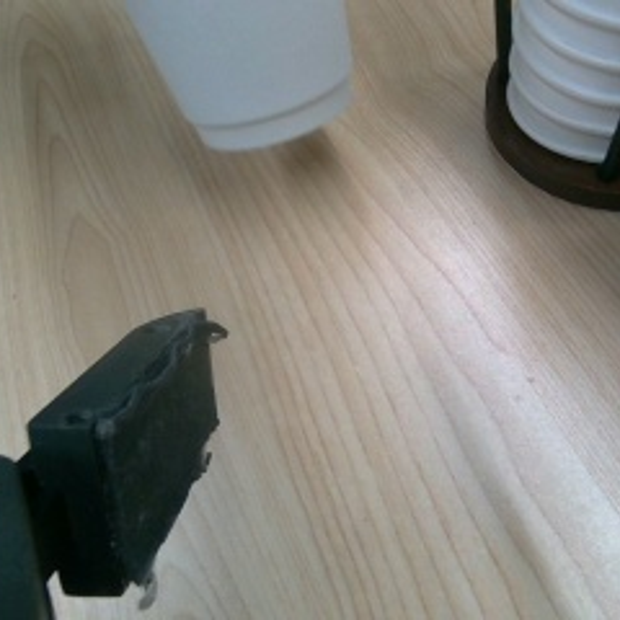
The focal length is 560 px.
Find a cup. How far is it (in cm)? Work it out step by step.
Pixel: (249, 55)
Opposite edges: (161, 74), (350, 74)
Size in the image = 350 - 161 = 189 px
Physical size ~ 6.3 cm
Depth = focal length * physical size / size in the image = 560 * 6.3 / 189 = 18.7 cm
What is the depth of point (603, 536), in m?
0.163
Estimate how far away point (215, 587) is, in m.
0.169
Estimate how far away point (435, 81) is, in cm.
26.2
